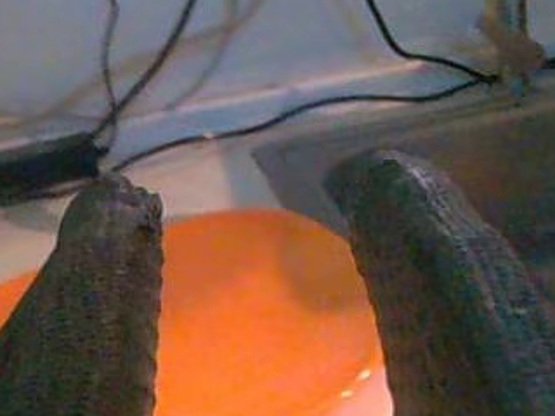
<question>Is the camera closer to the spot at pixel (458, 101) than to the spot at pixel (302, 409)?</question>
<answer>No</answer>
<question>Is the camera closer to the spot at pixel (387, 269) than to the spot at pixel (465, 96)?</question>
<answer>Yes</answer>
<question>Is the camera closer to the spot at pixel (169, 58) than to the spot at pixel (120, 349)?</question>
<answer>No</answer>
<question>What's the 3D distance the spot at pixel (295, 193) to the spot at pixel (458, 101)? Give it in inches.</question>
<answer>9.4</answer>
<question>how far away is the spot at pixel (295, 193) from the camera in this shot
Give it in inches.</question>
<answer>20.8</answer>
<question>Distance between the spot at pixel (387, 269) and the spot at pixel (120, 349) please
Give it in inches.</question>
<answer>1.4</answer>
